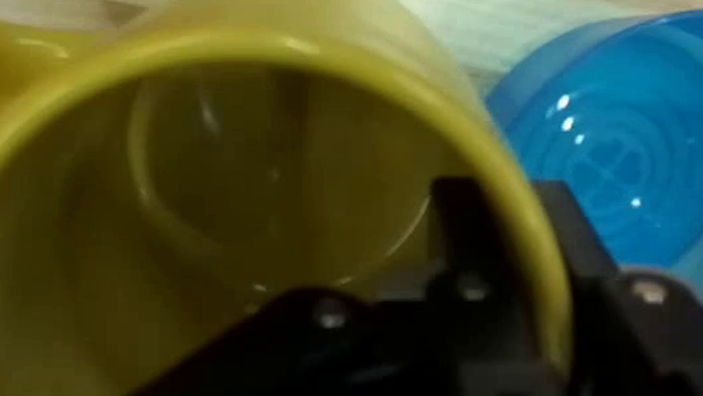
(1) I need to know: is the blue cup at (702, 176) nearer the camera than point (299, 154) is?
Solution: no
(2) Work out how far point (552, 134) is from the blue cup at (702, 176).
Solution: 54 mm
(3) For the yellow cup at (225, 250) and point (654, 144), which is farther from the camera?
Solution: point (654, 144)
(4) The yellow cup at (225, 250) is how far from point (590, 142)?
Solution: 128 mm
